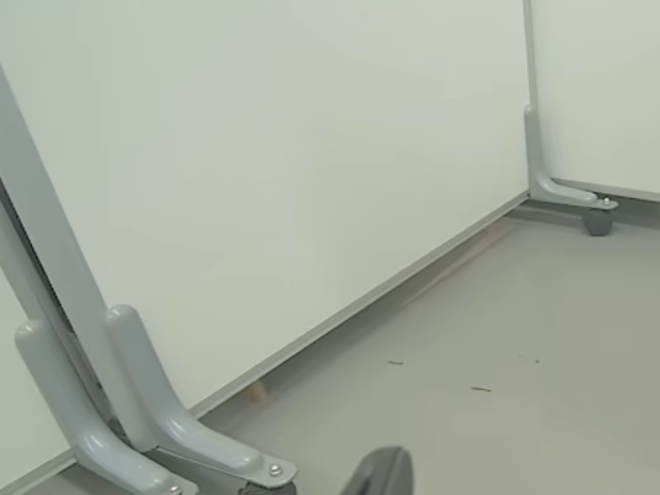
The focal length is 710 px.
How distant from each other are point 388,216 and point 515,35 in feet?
1.268

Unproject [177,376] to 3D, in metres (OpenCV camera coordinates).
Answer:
(-0.177, 0.156, 0.915)

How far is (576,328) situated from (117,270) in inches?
22.21

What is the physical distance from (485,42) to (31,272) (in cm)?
72.4

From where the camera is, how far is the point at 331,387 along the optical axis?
2.956 feet

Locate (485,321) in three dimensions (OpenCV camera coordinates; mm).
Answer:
(215, 99, 996)

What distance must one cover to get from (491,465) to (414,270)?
468mm

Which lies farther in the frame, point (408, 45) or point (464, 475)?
point (408, 45)

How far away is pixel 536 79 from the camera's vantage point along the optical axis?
124.8cm

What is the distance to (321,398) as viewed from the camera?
886 millimetres

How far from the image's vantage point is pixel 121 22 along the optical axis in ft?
2.733

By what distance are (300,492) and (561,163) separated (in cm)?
79.0

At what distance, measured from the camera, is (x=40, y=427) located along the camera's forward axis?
876 millimetres

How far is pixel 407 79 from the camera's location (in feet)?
3.551

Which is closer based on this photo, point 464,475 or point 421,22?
point 464,475

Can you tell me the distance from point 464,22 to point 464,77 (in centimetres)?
7.8

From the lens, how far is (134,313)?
2.840ft

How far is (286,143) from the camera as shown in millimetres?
976

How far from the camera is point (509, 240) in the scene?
1.209 m

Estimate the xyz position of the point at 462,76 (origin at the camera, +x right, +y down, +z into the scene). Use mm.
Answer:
(207, -265, 1153)
